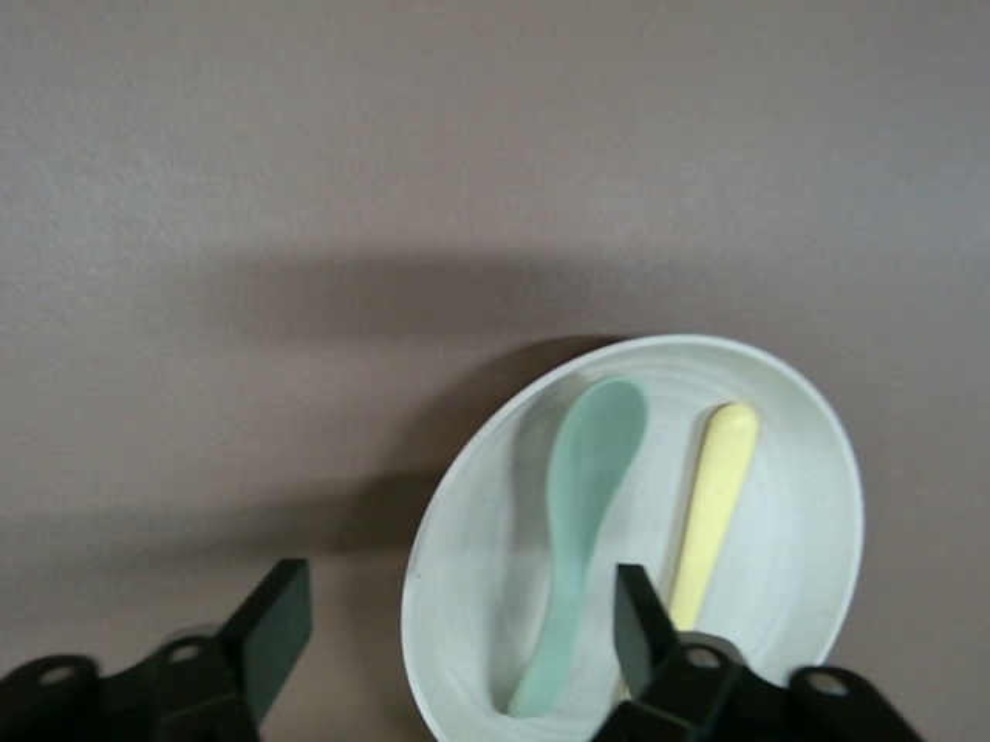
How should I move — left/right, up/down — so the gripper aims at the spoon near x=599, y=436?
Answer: Right by 4.8 cm; up by 3.5 cm
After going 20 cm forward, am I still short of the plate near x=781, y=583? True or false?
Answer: False
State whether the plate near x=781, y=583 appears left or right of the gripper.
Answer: Right
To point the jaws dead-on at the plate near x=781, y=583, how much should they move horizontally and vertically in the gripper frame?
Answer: Right by 14.1 cm; down by 4.3 cm
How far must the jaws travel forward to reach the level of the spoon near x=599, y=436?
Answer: Around 6.4 cm
